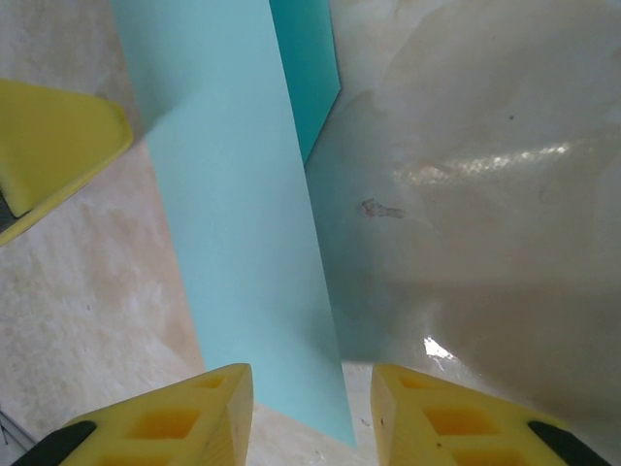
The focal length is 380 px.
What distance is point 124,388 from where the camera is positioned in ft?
0.789

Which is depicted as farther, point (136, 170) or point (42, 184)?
point (136, 170)

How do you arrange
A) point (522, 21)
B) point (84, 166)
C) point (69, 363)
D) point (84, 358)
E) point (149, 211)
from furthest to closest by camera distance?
1. point (69, 363)
2. point (84, 358)
3. point (149, 211)
4. point (84, 166)
5. point (522, 21)

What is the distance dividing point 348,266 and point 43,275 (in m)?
0.285

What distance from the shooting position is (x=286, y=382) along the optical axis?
0.140 metres

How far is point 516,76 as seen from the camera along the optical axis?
0.079 m

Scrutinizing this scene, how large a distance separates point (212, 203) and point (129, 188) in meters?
0.066

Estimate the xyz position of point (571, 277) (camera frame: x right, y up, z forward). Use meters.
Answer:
(0.055, -0.008, 0.080)

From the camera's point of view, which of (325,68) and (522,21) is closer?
(522,21)

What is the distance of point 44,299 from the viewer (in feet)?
1.005

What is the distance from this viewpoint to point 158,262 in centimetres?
18.2

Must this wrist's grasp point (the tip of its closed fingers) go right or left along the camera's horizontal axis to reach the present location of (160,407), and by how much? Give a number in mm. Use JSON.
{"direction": "left", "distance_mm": 28}

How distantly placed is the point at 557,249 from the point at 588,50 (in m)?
0.039

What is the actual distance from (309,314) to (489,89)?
0.082m

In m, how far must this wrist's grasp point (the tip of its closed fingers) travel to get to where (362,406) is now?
0.038

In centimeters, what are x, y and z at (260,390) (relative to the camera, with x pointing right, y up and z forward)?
(-2.0, -6.1, 15.1)

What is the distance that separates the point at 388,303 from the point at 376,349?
0.052ft

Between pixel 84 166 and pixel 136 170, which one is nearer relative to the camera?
pixel 84 166

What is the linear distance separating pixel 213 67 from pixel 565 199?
113mm

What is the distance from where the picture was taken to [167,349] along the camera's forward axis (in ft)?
0.636

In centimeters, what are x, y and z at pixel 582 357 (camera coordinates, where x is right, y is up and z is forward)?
(5.9, -2.6, 8.2)

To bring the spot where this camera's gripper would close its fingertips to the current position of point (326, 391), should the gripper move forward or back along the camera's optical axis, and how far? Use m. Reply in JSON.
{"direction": "forward", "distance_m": 0.035}

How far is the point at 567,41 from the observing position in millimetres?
73

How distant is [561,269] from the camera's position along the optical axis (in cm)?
8.1

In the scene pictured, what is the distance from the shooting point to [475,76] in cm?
8.4

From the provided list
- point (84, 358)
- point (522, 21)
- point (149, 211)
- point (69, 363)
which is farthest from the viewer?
point (69, 363)

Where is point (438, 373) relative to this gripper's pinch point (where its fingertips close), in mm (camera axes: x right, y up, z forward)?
(34, -2, 10)
